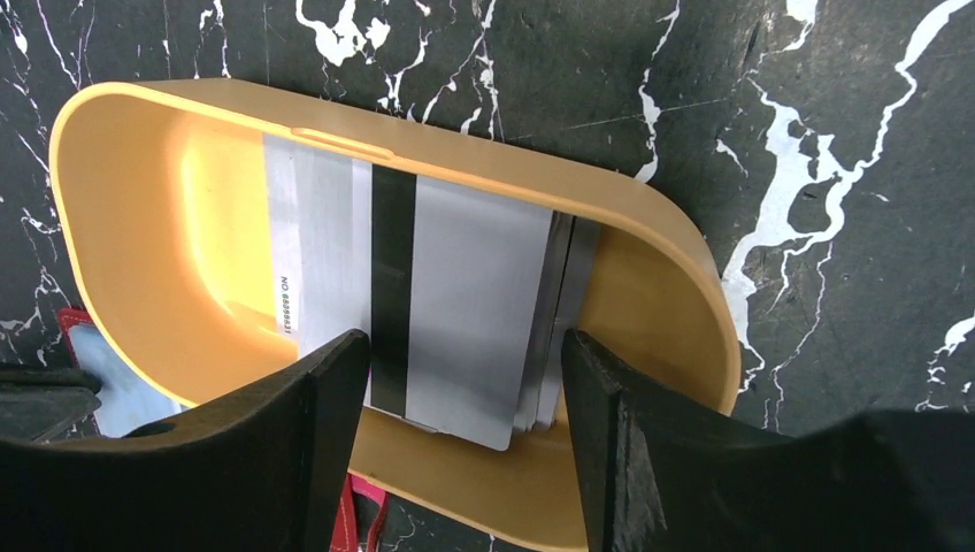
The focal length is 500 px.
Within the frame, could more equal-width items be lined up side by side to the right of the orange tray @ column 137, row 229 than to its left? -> yes
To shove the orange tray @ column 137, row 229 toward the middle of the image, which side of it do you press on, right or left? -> left
